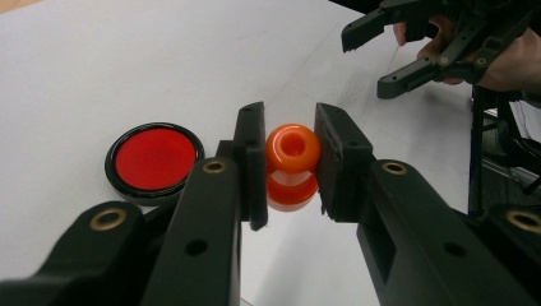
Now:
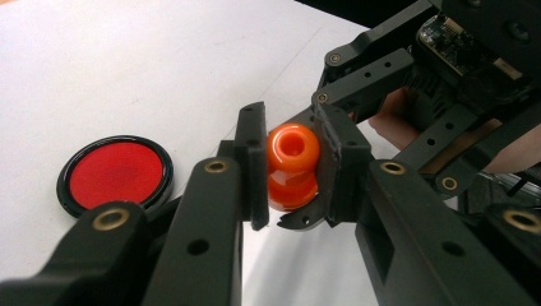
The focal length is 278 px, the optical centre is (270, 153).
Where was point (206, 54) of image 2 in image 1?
[230, 47]
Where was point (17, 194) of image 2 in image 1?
[71, 172]
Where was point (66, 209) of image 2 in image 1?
[114, 186]
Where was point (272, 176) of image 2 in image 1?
moved
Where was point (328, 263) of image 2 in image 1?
[345, 242]
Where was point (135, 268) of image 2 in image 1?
on the gripper
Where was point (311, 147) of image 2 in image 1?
moved
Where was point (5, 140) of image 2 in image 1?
[58, 125]
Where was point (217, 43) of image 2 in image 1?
[240, 38]
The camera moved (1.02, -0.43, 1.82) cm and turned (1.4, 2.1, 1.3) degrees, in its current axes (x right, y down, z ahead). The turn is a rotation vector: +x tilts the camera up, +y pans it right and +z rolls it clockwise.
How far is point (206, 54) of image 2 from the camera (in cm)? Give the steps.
Same point in image 1: (230, 47)
Lens distortion: small
Corrected for the turn = (230, 47) rotated by (-1.4, -2.1, -1.3) degrees = (218, 55)
Shift in x = 218 - 206 = 12 px
Pixels from centre = 218 - 270 = -52 px
Depth = (focal length * move right - pixels from centre * move ahead) / shift = (278 * 1.02 - (-52) * 1.82) / 12 = (283.56 - (-94.64)) / 12 = 378.2 / 12 = 31.5 cm
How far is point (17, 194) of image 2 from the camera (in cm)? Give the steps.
Same point in image 1: (71, 172)
Lens distortion: small
Corrected for the turn = (71, 172) rotated by (-1.4, -2.1, -1.3) degrees = (55, 184)
Shift in x = 55 - 17 = 38 px
Pixels from centre = 55 - 270 = -215 px
Depth = (focal length * move right - pixels from centre * move ahead) / shift = (278 * 1.02 - (-215) * 1.82) / 38 = (283.56 - (-391.3)) / 38 = 674.86 / 38 = 17.8 cm
